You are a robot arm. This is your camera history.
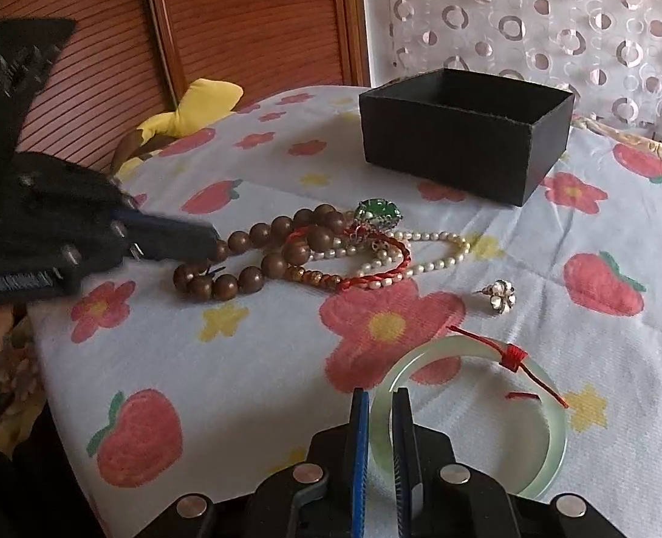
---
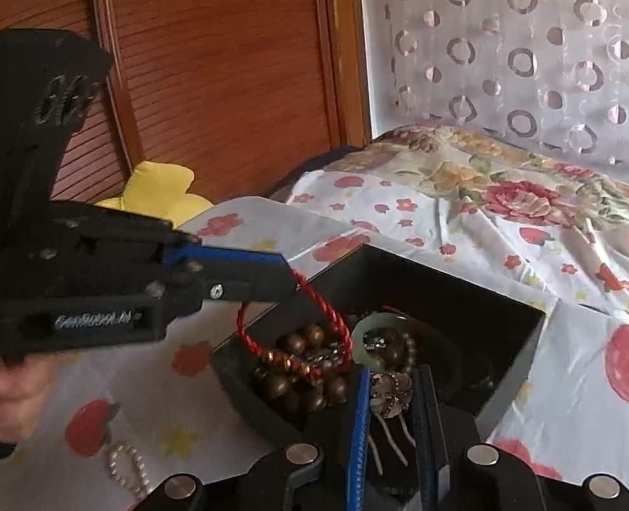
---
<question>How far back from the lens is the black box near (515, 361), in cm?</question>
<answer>15.4</answer>
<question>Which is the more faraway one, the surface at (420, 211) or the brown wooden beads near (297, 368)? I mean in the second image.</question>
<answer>surface at (420, 211)</answer>
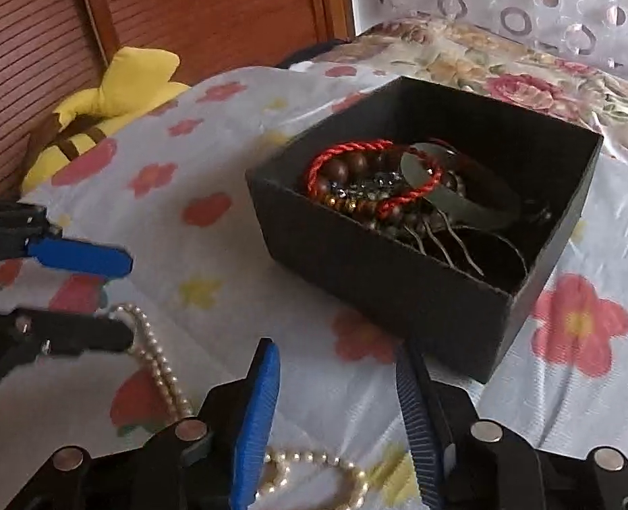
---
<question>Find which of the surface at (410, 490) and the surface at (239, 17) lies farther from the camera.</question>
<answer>surface at (239, 17)</answer>
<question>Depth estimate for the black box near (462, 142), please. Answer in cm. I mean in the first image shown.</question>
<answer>21.5</answer>
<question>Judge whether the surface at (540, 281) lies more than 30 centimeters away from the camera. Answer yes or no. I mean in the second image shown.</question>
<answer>yes</answer>
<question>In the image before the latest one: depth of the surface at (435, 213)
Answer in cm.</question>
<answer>91.5</answer>
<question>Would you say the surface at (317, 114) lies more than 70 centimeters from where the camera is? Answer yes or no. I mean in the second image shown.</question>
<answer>yes</answer>
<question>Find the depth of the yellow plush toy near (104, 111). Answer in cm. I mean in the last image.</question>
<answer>62.4</answer>
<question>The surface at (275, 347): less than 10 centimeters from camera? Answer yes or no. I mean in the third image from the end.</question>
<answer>no</answer>
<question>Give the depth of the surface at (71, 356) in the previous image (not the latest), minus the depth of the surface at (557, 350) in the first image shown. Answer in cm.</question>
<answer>17.0</answer>
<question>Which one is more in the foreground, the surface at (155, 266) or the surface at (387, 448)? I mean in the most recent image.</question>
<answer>surface at (387, 448)</answer>
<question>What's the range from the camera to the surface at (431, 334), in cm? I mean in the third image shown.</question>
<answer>15.2</answer>
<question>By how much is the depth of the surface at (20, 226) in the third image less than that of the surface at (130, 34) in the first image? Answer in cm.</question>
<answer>49.2</answer>
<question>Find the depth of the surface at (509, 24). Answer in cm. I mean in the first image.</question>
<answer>151.2</answer>
